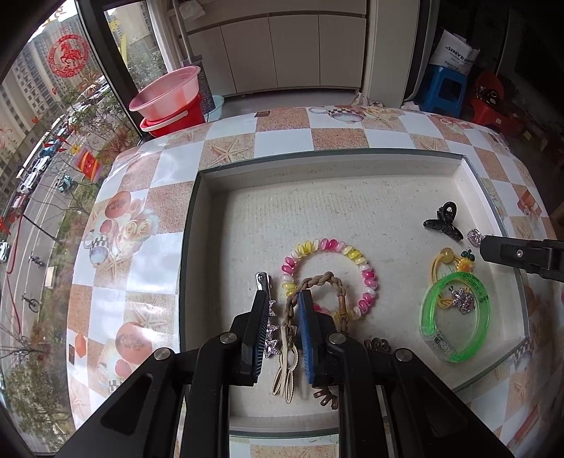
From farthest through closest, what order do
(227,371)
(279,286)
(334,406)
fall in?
(279,286) → (334,406) → (227,371)

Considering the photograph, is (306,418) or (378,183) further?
(378,183)

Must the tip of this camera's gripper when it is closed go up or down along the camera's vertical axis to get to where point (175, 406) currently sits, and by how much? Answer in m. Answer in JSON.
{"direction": "down", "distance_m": 0.018}

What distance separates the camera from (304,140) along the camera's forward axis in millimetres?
228

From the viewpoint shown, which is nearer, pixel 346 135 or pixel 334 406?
pixel 334 406

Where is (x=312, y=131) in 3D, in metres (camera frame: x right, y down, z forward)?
(0.034, -0.130, 0.234)

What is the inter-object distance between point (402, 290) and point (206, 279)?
15.9 centimetres

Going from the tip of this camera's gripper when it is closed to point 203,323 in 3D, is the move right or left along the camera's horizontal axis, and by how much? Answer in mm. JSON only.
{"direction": "left", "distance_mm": 62}

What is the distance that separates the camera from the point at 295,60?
3.381 feet

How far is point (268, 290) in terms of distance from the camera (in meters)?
0.161

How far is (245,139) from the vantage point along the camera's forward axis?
0.237m

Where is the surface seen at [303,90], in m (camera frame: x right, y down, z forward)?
(0.138, -1.088, 1.295)

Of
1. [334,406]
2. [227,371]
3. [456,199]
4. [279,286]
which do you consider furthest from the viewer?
[456,199]

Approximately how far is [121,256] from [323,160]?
0.237m

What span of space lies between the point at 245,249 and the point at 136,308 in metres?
0.125

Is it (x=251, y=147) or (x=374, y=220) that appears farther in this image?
(x=251, y=147)

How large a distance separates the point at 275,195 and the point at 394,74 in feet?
4.653

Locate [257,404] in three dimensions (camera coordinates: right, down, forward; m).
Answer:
(-0.020, 0.121, 0.127)

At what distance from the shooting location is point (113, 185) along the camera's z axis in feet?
0.792

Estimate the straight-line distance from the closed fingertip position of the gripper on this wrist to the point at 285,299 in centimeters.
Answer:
3.0

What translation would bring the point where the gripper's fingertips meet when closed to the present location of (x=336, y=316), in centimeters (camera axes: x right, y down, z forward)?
(3.7, 2.0, 1.6)

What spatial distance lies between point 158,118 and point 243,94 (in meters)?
0.756

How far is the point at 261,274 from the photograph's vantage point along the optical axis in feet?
0.539

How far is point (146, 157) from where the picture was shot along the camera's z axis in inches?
9.85

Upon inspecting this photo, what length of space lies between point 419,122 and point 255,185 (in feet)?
0.848

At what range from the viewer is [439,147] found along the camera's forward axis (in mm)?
220

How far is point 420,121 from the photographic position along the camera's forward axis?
9.54 inches
